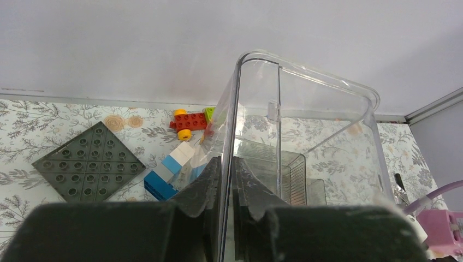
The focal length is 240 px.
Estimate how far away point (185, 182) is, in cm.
40.2
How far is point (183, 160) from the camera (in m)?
0.414
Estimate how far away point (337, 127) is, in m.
0.284
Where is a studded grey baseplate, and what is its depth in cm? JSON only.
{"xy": [92, 166], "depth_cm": 41.4}
